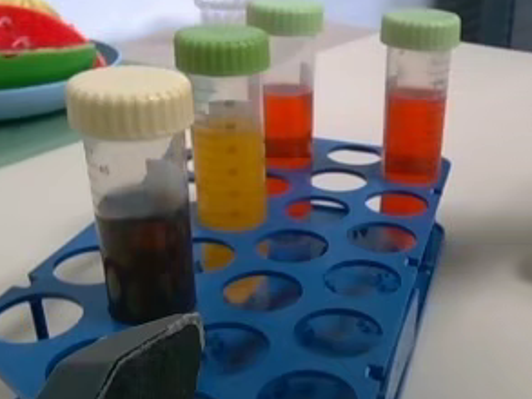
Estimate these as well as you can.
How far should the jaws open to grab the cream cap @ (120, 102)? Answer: Roughly 3.3 cm.
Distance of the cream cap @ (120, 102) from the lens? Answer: Roughly 19.2 cm.
